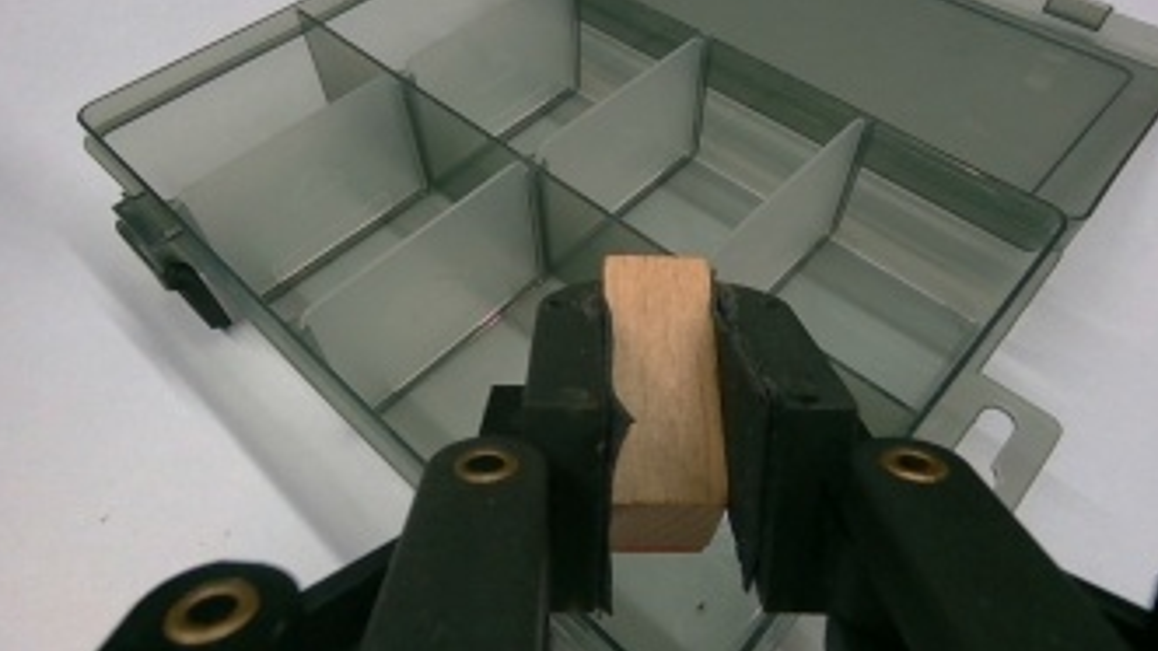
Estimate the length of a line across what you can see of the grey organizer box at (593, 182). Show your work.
Real size ≈ 25.7 cm
Edges: (104, 162), (1093, 203)
Apparent size = sqrt((1093 - 104)^2 + (203 - 162)^2) = 990 px
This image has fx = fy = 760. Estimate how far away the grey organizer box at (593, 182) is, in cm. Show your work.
Depth = focal length * real size / apparent size = 760 * 25.7 / 990 = 19.7 cm
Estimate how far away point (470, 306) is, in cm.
18.5
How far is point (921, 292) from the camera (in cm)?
19.6
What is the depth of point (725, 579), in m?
0.154
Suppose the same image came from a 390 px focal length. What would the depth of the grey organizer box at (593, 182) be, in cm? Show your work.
Depth = focal length * real size / apparent size = 390 * 25.7 / 990 = 10.1 cm
